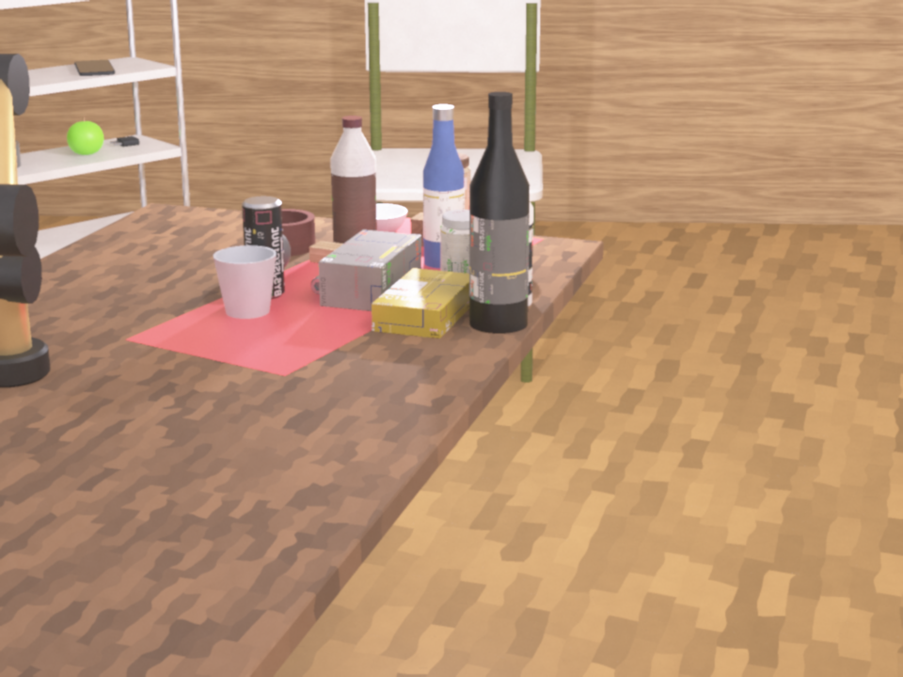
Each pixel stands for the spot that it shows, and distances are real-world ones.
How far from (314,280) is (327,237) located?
28.8cm

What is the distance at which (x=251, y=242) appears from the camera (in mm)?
2019

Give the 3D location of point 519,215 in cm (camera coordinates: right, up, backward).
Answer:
(8.5, 15.3, -187.3)

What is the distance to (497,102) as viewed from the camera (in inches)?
72.43

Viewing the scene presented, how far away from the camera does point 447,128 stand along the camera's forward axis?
2126mm

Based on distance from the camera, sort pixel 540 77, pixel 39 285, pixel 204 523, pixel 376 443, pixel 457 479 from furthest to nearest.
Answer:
pixel 540 77, pixel 457 479, pixel 39 285, pixel 376 443, pixel 204 523

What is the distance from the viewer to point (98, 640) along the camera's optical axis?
122.4 cm

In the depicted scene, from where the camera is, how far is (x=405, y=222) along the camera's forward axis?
241.7cm

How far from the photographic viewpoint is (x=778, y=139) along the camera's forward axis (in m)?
4.684

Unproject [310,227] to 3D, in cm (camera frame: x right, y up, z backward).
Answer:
(-21.1, 16.8, -225.4)

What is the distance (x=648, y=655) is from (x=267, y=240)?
3.030 ft

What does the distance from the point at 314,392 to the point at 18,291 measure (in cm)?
35.7

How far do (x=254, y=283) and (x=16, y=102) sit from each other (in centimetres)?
40.6

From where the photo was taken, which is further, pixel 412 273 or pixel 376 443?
pixel 412 273

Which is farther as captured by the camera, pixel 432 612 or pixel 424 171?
pixel 432 612

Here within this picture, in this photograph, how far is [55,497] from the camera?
1.473m

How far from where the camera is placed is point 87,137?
3.219 meters
